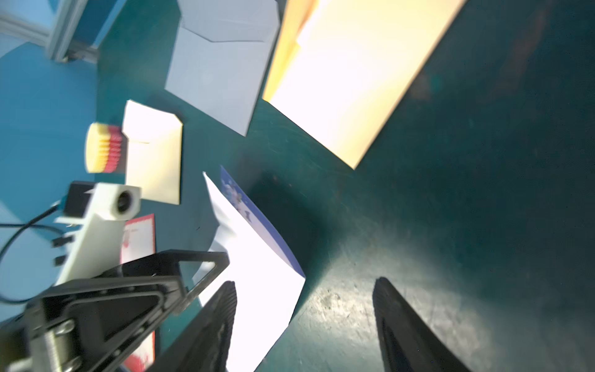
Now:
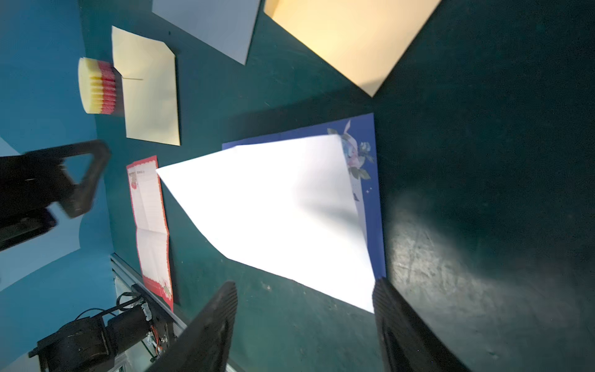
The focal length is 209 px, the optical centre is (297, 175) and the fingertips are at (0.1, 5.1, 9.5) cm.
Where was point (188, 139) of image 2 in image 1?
[187, 198]
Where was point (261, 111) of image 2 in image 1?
[257, 175]
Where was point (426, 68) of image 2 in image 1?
[396, 147]
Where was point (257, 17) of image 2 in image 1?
[257, 100]
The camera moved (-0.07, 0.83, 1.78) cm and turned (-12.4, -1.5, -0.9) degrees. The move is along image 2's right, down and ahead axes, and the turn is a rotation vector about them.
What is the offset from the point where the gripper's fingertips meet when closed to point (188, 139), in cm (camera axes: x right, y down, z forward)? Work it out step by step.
Match in image 1: (187, 198)
Lens distortion: small, but non-square pixels can throw off triangulation
Depth by eye ≈ 26.9 cm
Right of the camera ≈ -14.0 cm
Down from the camera ≈ -4.3 cm
Offset = (right, down, depth) - fingertips = (-14.0, -4.3, 26.9) - (0.1, 5.1, 9.5) = (-14.1, -9.4, 17.4) cm
Between the fingers? no
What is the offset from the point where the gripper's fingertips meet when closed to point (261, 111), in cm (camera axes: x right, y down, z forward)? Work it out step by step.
Match in image 1: (257, 175)
Lens distortion: small, but non-square pixels can throw off triangulation
Depth by eye ≈ 18.8 cm
Right of the camera ≈ -3.3 cm
Down from the camera ≈ -5.3 cm
Offset = (right, down, depth) - fingertips = (-3.3, -5.3, 18.8) - (0.1, 5.1, 9.5) = (-3.4, -10.4, 9.3) cm
Between the fingers? no
